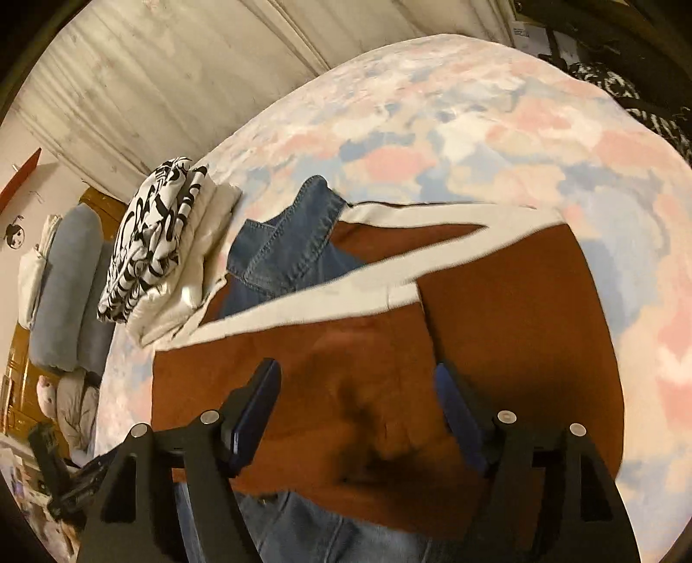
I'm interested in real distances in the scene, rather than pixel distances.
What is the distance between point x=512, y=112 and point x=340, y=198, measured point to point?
28.7 cm
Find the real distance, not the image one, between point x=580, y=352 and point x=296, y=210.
31.2 cm
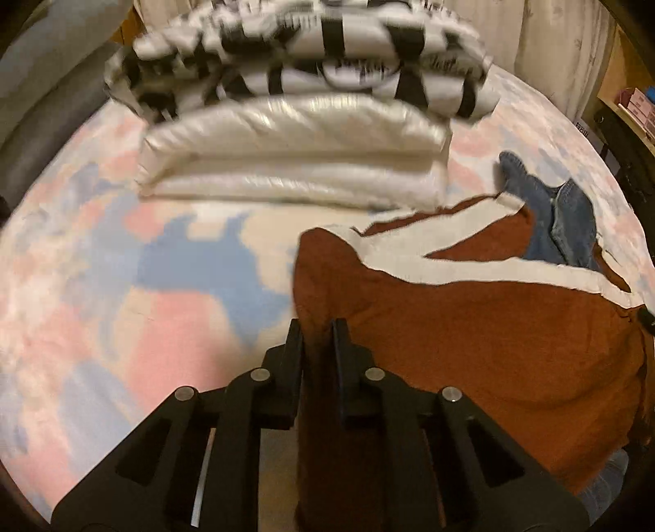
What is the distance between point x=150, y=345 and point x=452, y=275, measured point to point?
20.5 cm
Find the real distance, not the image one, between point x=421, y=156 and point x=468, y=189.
8.7 cm
